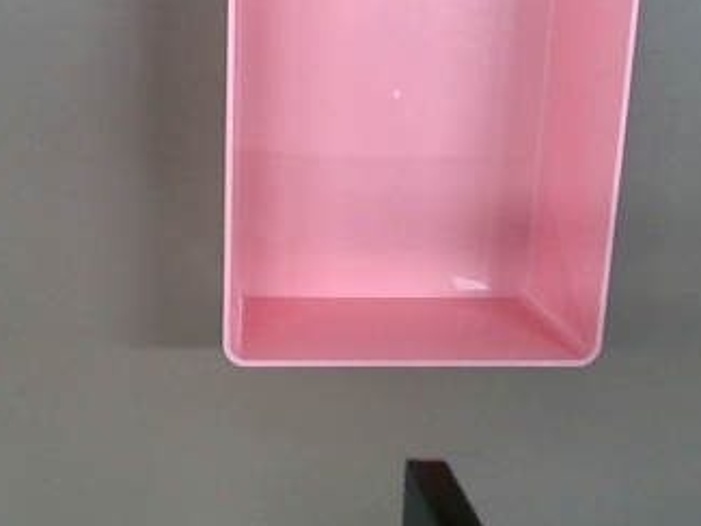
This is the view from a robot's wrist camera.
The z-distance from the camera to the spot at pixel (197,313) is 62 cm.
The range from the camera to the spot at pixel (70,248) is 59 cm.
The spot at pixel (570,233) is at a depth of 59 cm.
